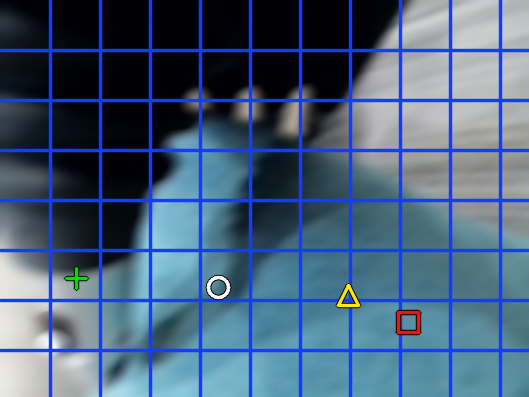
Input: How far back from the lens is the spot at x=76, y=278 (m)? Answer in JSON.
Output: {"result_m": 0.076}
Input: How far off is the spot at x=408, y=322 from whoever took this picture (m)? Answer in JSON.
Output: {"result_m": 0.060}
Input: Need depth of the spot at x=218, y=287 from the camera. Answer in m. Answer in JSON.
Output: {"result_m": 0.067}
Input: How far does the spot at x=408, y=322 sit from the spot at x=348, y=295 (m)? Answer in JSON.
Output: {"result_m": 0.014}
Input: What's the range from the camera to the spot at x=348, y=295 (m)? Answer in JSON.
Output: {"result_m": 0.062}
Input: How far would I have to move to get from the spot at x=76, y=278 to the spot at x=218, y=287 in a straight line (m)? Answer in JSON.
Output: {"result_m": 0.043}
